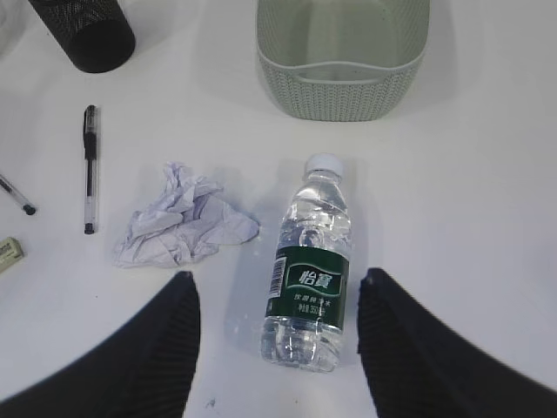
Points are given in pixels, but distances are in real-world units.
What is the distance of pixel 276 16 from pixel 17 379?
0.422 metres

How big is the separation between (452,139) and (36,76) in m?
0.472

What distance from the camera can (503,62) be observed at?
0.455 metres

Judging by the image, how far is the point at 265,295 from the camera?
37.1 cm

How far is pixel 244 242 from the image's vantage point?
0.393 metres

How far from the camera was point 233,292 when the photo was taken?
37.4cm

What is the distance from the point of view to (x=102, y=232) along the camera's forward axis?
0.411 m

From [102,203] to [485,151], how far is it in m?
0.376

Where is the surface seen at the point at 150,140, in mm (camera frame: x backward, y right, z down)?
(-454, -138, -55)

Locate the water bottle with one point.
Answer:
(312, 260)

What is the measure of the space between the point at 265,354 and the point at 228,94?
28.1 cm

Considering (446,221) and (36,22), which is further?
(36,22)

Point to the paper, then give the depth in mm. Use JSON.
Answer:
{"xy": [178, 232], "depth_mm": 372}

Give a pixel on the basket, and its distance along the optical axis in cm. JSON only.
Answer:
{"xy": [340, 88], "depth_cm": 37.4}

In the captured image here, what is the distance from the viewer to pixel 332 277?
1.045 feet

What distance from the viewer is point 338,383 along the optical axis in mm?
335

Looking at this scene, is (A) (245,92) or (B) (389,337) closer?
(B) (389,337)

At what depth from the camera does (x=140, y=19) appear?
536mm

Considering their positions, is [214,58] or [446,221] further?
[214,58]

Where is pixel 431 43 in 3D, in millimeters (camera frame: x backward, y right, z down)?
(-476, 167, -165)
